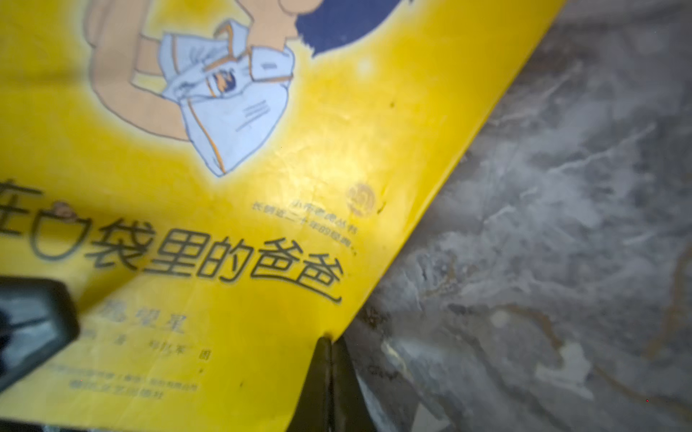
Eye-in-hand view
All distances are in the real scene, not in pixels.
Measure the straight-line distance from the spot at [84, 31] to the spot at [100, 320]. Round it. -> 8 centimetres
What's the z-distance of the spot at [146, 264] from the camera? Round it. -> 8 centimetres
Can you tell me which is farther away, the spot at [179, 376] or the spot at [84, 31]? -> the spot at [179, 376]
Guess how far the spot at [238, 249] is from the lens. Round it. -> 9 centimetres
Estimate the distance between the camera and the spot at [297, 220]. Round it. -> 8 centimetres
What is the direct line distance between the spot at [297, 220] and the spot at [179, 376]? Round it. -> 7 centimetres
